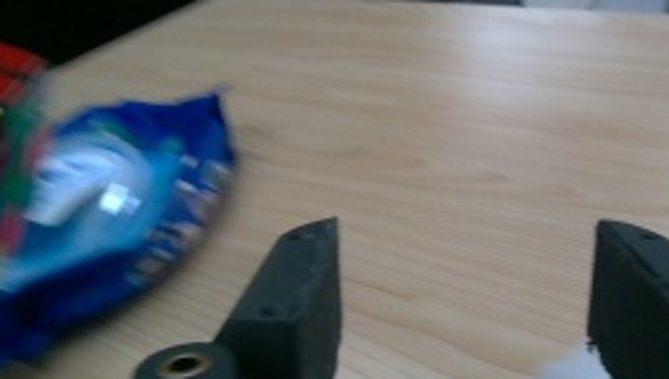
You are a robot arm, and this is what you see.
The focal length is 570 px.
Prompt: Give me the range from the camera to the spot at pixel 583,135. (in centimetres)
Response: ~31.5 cm

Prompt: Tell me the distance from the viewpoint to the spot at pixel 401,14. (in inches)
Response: ~21.3 in

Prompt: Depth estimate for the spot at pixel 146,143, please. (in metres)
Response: ~0.385 m

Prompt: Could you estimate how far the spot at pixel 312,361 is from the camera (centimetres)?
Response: ~7.4 cm

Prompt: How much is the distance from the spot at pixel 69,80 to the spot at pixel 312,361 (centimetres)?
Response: ~56.1 cm

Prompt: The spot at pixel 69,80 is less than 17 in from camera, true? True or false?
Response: False

